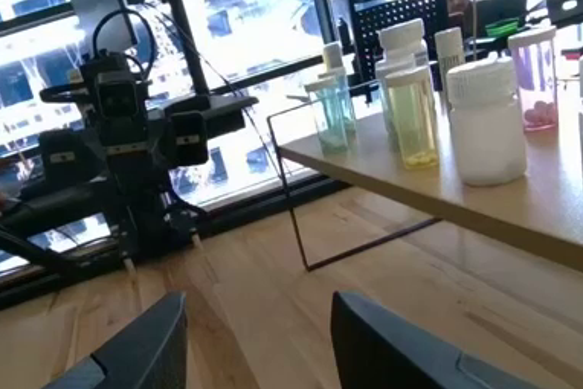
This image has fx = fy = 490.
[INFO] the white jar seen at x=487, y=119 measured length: 6.4 cm
